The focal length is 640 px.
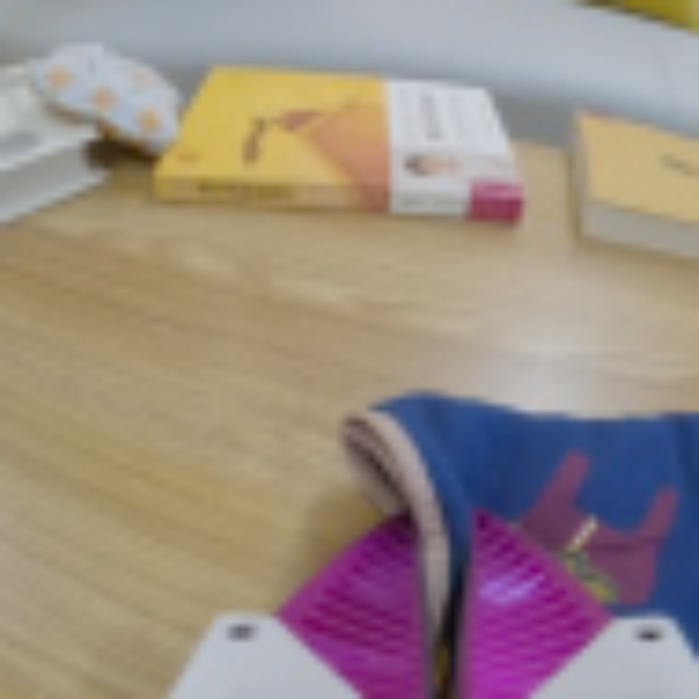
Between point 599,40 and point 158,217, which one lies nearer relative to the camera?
point 158,217

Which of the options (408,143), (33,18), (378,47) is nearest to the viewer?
(408,143)

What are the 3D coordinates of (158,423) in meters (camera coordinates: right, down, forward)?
(-0.072, 0.029, 0.235)

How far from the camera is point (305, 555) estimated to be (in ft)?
0.660

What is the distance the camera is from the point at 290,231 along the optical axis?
12.84 inches

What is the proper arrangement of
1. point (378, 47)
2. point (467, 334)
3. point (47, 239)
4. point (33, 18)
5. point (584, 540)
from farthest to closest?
point (33, 18) → point (378, 47) → point (47, 239) → point (467, 334) → point (584, 540)

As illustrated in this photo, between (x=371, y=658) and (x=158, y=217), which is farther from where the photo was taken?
(x=158, y=217)

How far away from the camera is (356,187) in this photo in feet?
1.092

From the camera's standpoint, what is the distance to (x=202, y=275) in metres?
0.296

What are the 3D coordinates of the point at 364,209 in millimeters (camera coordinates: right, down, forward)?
(7, -75, 343)

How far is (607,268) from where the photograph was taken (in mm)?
322

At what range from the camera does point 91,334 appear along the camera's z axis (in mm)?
264

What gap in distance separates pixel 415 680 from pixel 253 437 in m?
0.152

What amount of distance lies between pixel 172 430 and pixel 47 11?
2.745 feet

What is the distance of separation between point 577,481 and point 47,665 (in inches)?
7.26

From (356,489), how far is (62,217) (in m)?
0.222

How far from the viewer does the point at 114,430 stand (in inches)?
9.06

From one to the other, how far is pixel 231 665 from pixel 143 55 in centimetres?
76.2

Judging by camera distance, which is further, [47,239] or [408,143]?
[408,143]

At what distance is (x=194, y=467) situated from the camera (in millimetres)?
223

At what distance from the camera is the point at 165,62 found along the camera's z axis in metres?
0.698

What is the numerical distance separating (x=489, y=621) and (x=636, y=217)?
0.939ft

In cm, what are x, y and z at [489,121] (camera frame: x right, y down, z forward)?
(8.9, -14.9, 39.6)
